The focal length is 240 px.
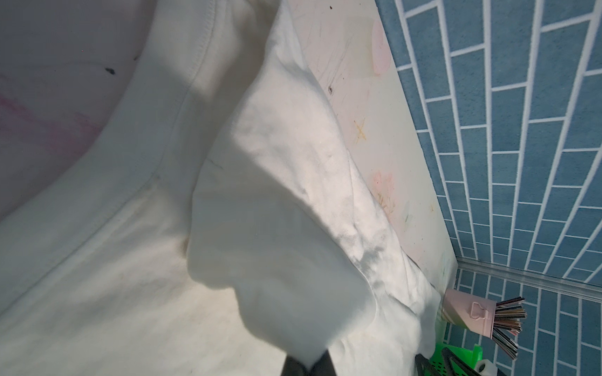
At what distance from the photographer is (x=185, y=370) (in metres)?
0.127

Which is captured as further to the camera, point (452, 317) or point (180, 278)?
point (452, 317)

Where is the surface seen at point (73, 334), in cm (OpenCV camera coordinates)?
(-9.4, 5.7, 9.5)

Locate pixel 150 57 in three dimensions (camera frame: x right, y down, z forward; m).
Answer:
(-0.069, -0.056, 0.114)

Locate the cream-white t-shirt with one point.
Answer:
(269, 230)

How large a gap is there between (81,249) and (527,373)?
1.009 metres

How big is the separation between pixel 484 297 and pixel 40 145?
40.98 inches

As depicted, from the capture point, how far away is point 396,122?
0.323 m

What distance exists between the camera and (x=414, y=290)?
1.354 feet

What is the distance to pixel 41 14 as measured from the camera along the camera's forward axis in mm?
90

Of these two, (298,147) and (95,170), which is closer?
(95,170)

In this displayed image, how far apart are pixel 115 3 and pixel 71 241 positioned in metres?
0.093

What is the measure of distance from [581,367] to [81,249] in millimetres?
1042

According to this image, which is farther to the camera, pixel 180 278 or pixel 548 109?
pixel 548 109

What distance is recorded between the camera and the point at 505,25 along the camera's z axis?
262 mm

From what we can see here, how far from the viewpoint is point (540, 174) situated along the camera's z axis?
0.396 m

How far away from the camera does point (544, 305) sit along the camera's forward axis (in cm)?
66.9

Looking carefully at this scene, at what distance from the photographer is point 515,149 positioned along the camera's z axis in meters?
0.378
